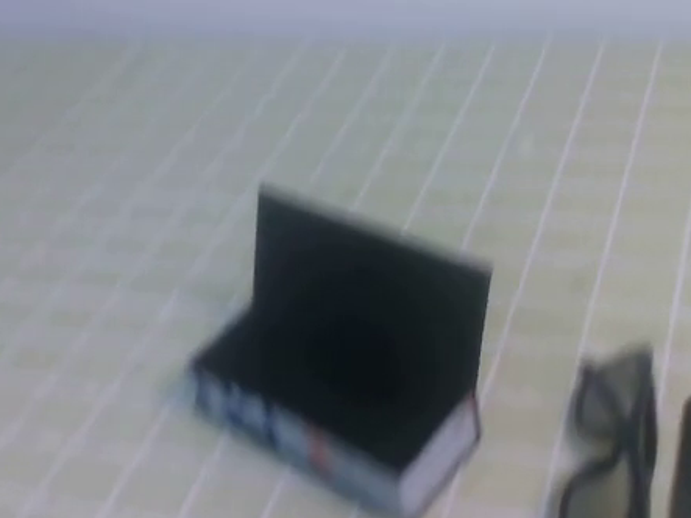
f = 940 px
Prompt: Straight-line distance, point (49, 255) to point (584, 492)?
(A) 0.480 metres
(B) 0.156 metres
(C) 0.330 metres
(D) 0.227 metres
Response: A

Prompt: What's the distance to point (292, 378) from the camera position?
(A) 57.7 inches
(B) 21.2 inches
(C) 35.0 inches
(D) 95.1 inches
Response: B

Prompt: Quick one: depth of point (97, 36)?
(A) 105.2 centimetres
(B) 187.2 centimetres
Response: A

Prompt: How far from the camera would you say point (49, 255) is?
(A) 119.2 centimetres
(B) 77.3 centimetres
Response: B

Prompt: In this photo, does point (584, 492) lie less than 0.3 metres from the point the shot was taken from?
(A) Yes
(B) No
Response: B

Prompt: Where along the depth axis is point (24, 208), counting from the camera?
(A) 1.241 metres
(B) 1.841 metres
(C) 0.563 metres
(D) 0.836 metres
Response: D

